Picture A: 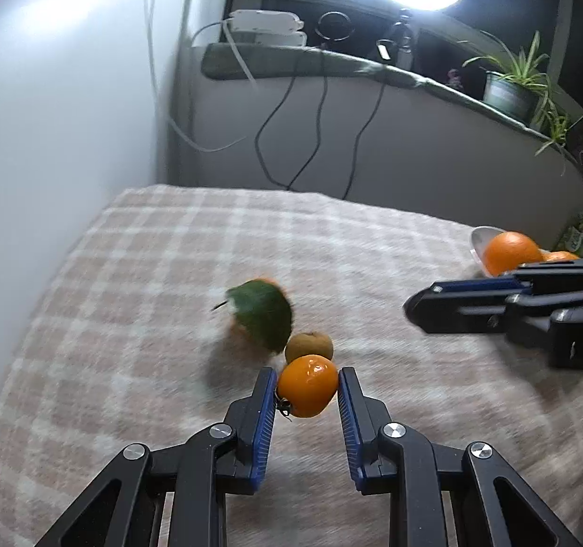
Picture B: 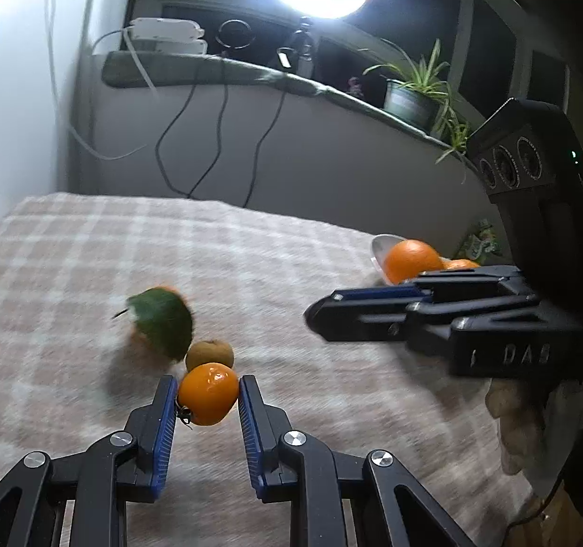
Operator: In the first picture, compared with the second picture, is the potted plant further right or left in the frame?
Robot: Right.
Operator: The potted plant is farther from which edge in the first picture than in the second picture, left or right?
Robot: Left.
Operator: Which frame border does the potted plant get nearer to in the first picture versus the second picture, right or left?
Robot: Right.
